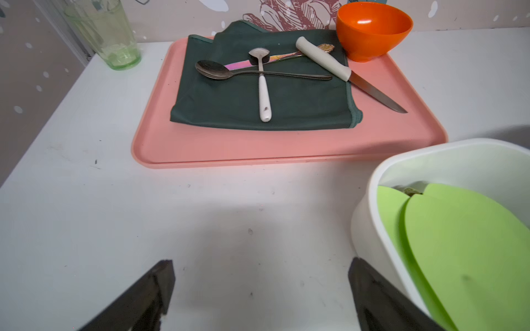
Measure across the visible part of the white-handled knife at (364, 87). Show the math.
Actual span: about 19.9 cm
Edge pixels: (296, 41), (403, 113)
Span in the image = sqrt((403 - 296)^2 + (113 - 41)^2) = 129 px
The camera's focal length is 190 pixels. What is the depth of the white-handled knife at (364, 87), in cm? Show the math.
Distance from the camera = focal length * actual span / span in the image = 190 * 19.9 / 129 = 29.3 cm
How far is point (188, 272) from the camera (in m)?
0.161
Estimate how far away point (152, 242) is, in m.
0.174
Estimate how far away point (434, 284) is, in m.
0.128
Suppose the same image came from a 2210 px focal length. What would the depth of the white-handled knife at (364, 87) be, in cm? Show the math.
Distance from the camera = focal length * actual span / span in the image = 2210 * 19.9 / 129 = 340.9 cm
